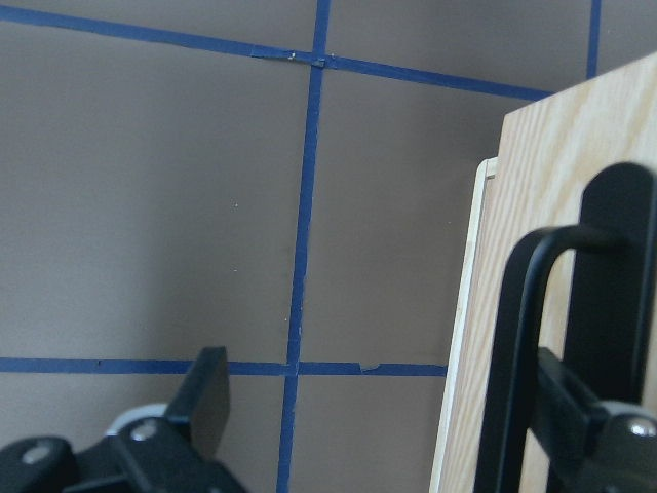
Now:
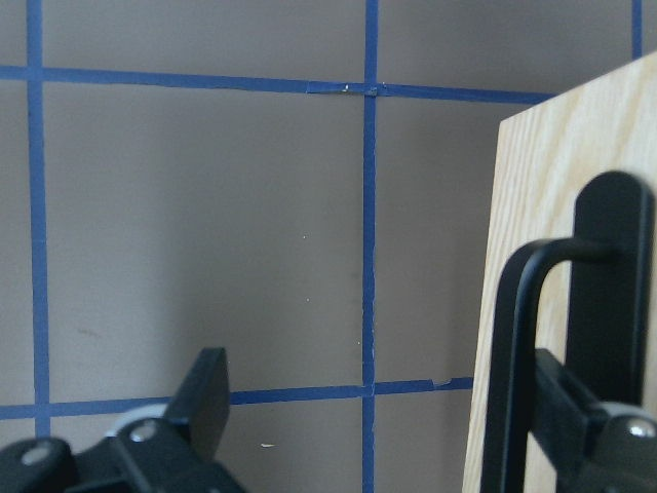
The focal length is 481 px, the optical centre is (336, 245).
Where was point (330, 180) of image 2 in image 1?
[268, 149]
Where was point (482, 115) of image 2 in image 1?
[433, 98]
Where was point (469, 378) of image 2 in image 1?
[399, 365]
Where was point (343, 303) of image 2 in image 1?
[272, 277]
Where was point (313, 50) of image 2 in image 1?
[261, 13]
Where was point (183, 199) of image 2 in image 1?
[110, 154]
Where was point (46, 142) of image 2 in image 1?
out of view
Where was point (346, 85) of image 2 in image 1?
[293, 53]
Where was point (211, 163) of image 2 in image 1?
[144, 120]
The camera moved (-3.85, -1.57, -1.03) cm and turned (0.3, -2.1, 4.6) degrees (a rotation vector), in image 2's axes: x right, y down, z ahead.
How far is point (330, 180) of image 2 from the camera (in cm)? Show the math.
In image 1: (268, 149)
Lens distortion: small
Without the rotation = (268, 149) rotated by (-0.3, 2.1, -4.6) degrees = (279, 157)
Disparity in x = 279 - 330 = -51 px
Pixels from centre = 279 - 336 = -57 px
Depth = (focal length * move right - pixels from centre * move ahead) / disparity = (481 * (-3.85) - (-57) * (-1.03)) / (-51) = (-1851.85 - 58.71) / (-51) = -1910.56 / (-51) = 37.5 cm
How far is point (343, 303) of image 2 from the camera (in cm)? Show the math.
In image 1: (272, 277)
Lens distortion: small
Without the rotation = (272, 277) rotated by (-0.3, 2.1, -4.6) degrees = (293, 284)
Disparity in x = 293 - 343 = -50 px
Pixels from centre = 293 - 336 = -43 px
Depth = (focal length * move right - pixels from centre * move ahead) / disparity = (481 * (-3.85) - (-43) * (-1.03)) / (-50) = (-1851.85 - 44.29) / (-50) = -1896.14 / (-50) = 37.9 cm
